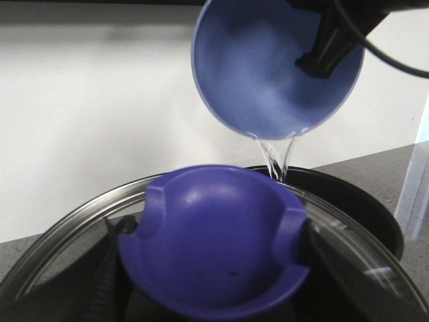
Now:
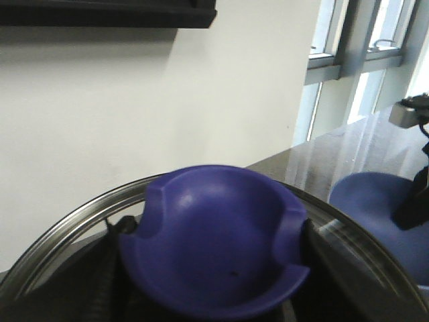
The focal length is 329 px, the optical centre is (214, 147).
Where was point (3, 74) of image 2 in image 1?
[173, 50]
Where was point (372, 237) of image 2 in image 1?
moved
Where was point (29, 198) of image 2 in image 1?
[178, 151]
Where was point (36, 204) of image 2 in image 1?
[182, 157]
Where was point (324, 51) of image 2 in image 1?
out of view
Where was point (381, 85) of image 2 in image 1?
out of view
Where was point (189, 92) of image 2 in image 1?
hidden
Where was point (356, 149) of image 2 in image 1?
out of view
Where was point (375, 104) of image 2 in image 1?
out of view
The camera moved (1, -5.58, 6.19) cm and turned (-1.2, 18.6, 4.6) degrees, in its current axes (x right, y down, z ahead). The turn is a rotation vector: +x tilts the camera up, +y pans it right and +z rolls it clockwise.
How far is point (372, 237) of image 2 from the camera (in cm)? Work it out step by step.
Match in image 1: it moved, so can't triangulate
Estimated depth ≈ 16.5 cm
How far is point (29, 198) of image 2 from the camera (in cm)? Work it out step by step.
Match in image 1: (178, 151)
Lens distortion: small
Corrected for the turn = (178, 151) rotated by (1.2, -18.6, -4.6) degrees = (62, 152)
Disparity in y = 152 − 198 = -46 px
Pixels from centre = 152 − 147 = 5 px
Depth = (focal length × move down − pixels from centre × move ahead) / disparity = (329 × (-5.58) − 5 × 6.19) / (-46) = (-1835.82 − 30.95) / (-46) = -1866.77 / (-46) = 40.6 cm
